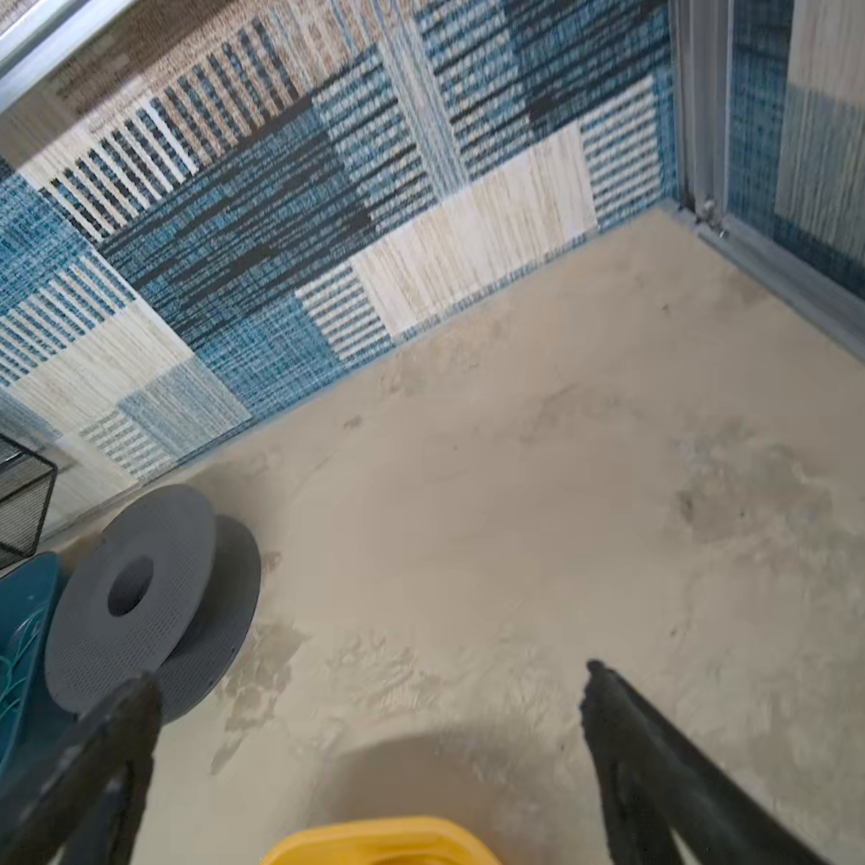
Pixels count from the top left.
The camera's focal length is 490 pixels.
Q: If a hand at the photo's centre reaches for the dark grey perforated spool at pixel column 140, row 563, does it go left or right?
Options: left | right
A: left
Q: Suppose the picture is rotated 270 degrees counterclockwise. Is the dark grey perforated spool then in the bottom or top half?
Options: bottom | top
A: top
